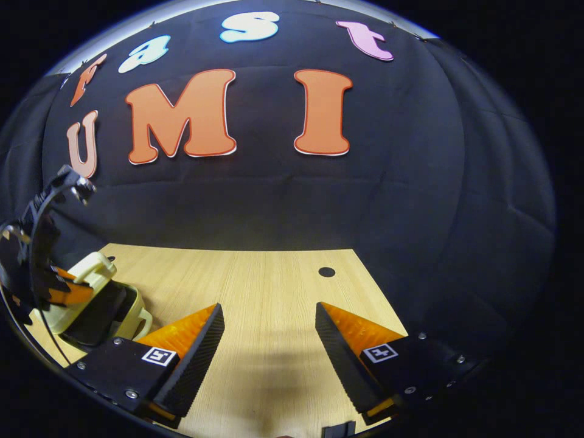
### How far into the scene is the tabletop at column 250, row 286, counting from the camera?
50.9cm

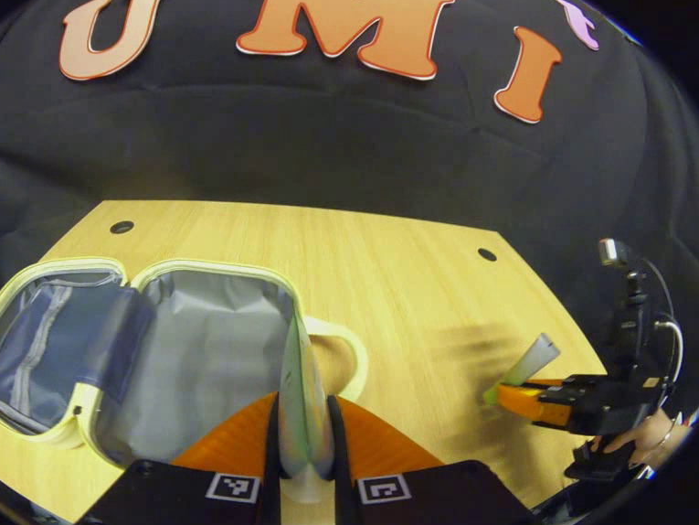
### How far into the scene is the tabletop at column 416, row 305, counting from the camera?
48.2cm

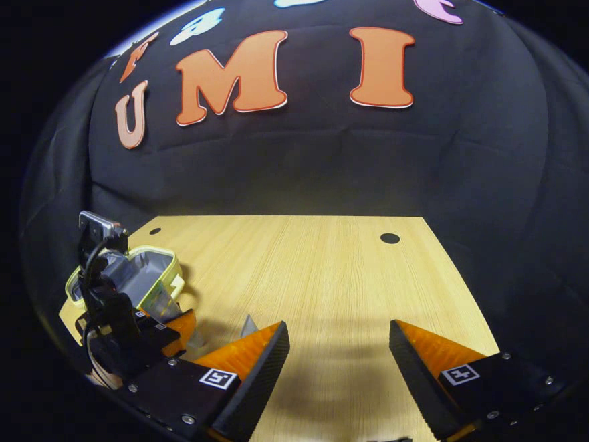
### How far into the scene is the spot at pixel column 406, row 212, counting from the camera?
62.2cm

